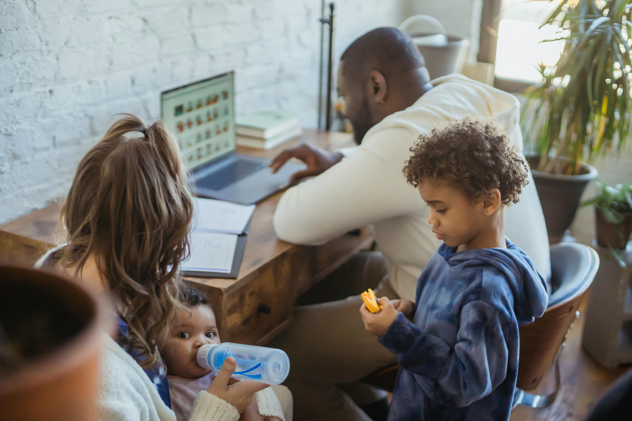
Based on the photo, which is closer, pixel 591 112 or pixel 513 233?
pixel 513 233

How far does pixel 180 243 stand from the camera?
883mm

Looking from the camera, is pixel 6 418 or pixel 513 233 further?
pixel 513 233

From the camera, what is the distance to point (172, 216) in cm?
84

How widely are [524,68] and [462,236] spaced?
7.89 ft

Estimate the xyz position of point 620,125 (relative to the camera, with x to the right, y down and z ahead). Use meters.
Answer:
(1.21, -0.34, 2.08)

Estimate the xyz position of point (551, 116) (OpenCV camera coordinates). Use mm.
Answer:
(998, -398, 2227)

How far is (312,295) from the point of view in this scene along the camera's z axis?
181 centimetres

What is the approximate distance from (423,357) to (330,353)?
0.47 m

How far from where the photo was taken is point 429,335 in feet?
3.04

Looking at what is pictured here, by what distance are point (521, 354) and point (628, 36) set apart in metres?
1.51

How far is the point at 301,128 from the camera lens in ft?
7.51

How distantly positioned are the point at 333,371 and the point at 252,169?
2.38ft

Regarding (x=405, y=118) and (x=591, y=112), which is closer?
(x=405, y=118)

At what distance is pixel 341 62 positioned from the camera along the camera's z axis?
5.06 ft

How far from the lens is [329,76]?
82.4 inches

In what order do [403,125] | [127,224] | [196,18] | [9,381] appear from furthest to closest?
[196,18], [403,125], [127,224], [9,381]

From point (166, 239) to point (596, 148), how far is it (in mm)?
1996

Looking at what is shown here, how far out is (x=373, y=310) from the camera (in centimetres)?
96

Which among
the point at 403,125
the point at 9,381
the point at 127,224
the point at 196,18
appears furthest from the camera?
the point at 196,18

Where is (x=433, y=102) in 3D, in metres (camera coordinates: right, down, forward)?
(0.29, -0.27, 1.31)

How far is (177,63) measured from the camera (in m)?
1.77

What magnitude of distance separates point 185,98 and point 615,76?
5.59 ft
